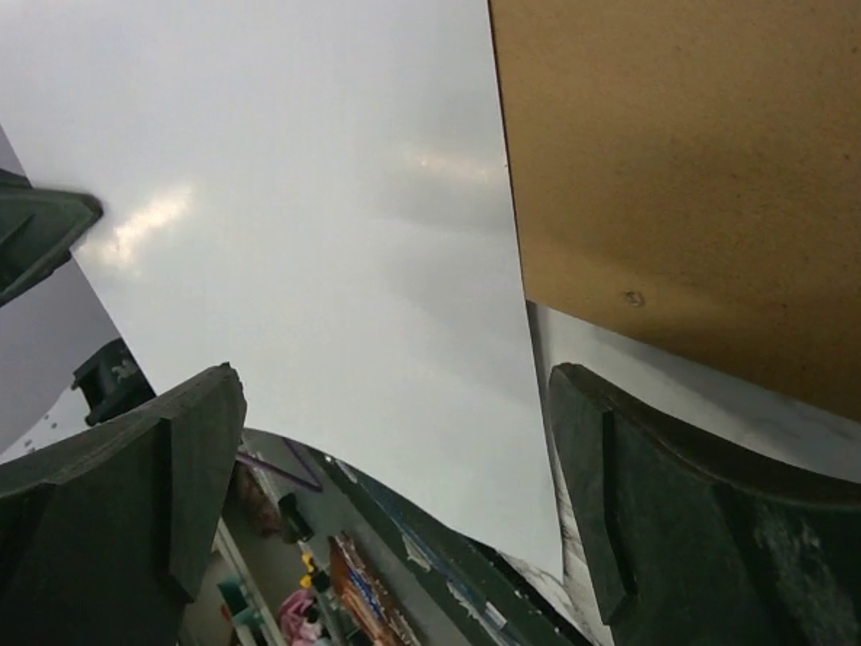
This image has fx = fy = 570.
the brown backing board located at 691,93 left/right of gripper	Right
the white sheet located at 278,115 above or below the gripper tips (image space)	Above
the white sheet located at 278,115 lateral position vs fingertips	Left by 5 cm
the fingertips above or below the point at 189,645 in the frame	Above
